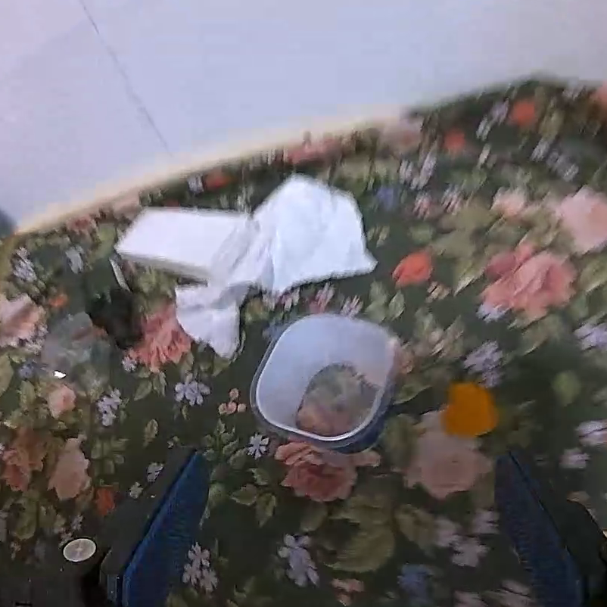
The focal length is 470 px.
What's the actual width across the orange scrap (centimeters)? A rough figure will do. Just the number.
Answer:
3
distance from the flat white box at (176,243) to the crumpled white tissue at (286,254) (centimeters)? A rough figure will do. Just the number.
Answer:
10
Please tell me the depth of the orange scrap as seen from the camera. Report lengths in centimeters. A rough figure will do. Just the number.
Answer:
24
